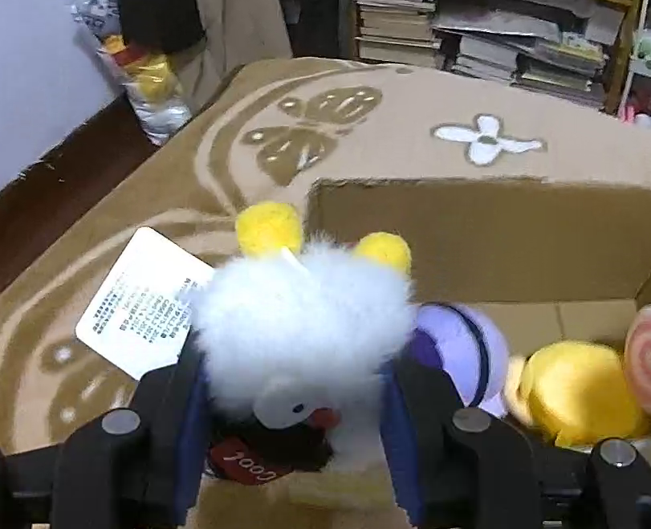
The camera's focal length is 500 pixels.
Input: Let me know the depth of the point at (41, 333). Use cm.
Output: 32.7 cm.
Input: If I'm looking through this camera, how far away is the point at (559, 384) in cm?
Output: 24.4 cm.
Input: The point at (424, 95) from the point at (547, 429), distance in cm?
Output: 40.7 cm.
